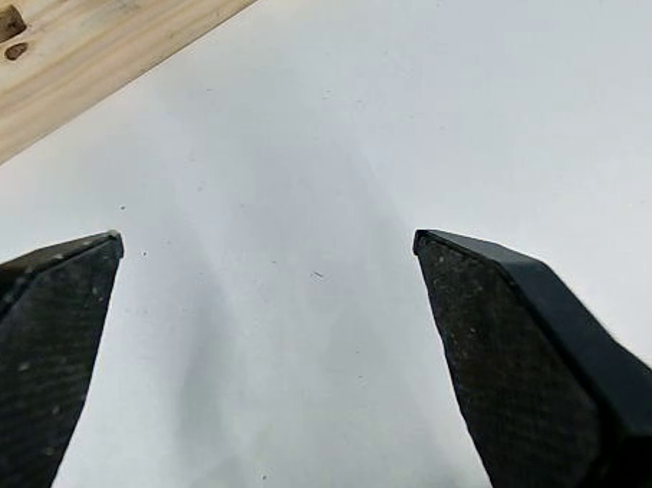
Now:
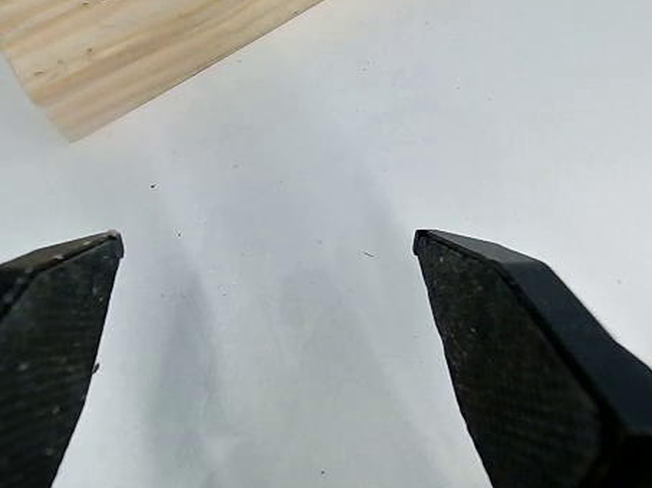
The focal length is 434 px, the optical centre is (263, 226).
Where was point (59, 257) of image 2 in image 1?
on the gripper
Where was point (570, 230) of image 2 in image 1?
hidden
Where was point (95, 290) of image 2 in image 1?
on the gripper
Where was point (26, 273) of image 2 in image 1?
on the gripper
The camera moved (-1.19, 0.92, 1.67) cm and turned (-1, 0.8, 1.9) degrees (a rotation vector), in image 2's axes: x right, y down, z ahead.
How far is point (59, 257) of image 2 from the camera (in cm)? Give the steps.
Same point in image 1: it moves with the camera, so can't triangulate
Depth ~ 7.7 cm
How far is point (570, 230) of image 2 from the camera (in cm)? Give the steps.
Same point in image 1: hidden, so can't triangulate
Depth ~ 13.0 cm
